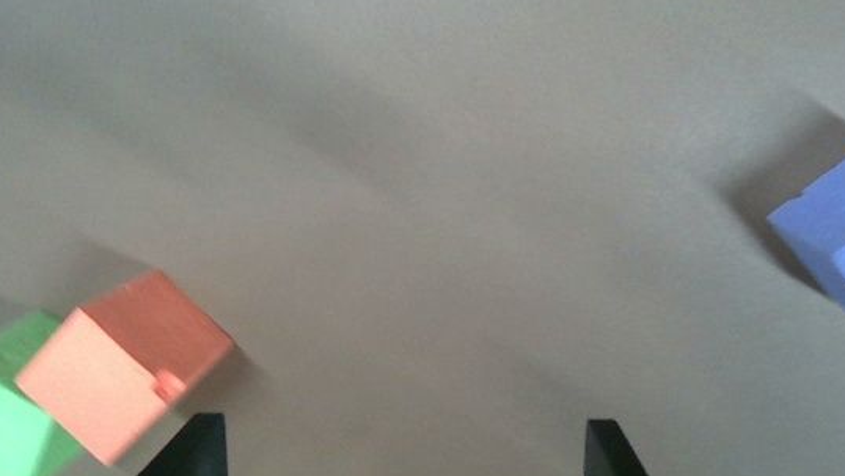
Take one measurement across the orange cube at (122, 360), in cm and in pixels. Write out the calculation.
Real span ~ 6.2 cm
Edges: (73, 311), (167, 405)
Apparent span = sqrt((167 - 73)**2 + (405 - 311)**2) = 133 px
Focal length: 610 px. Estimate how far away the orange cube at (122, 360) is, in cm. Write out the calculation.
Depth = focal length * real span / apparent span = 610 * 6.2 / 133 = 28.4 cm
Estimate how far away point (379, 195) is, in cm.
31.3
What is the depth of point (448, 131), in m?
0.30
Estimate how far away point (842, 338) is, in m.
0.31
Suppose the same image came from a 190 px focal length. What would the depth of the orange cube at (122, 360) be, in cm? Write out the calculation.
Depth = focal length * real span / apparent span = 190 * 6.2 / 133 = 8.9 cm
